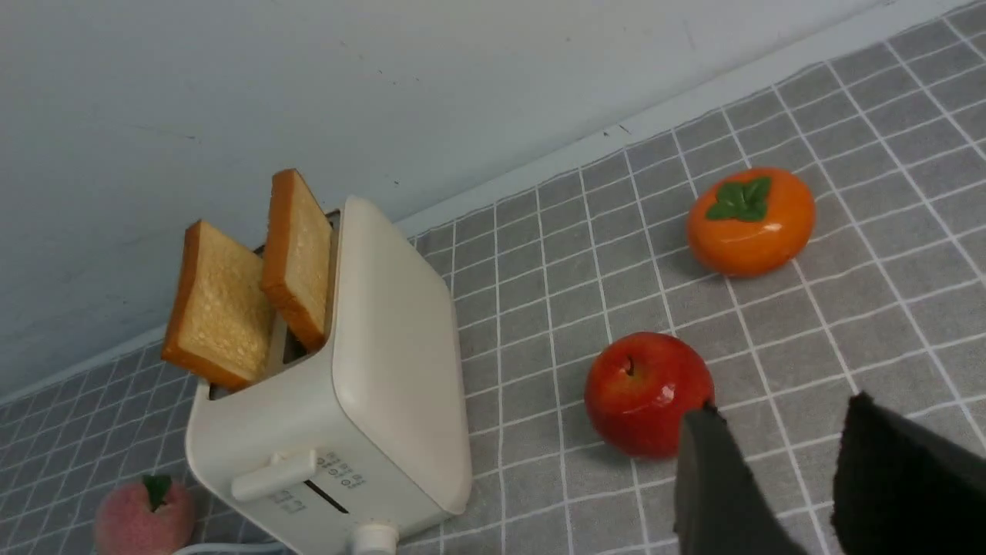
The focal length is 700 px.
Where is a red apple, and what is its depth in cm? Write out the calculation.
Pixel: (648, 384)
Edge pixels: (609, 442), (682, 342)
Span in the image = sqrt((682 - 609)^2 + (442 - 342)^2) = 124 px
Real span ≈ 7.6 cm
Distance = focal length * real span / span in the image = 700 * 7.6 / 124 = 42.9 cm
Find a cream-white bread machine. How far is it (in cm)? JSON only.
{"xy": [326, 449], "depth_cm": 40.8}
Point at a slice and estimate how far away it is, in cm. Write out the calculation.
Pixel: (217, 336)
Edge pixels: (176, 297), (273, 316)
Span in the image = sqrt((273 - 176)^2 + (316 - 297)^2) = 99 px
Real span ≈ 6.8 cm
Distance = focal length * real span / span in the image = 700 * 6.8 / 99 = 48.1 cm
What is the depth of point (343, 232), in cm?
49.0
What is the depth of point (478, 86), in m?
0.687
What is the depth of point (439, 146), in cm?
73.6
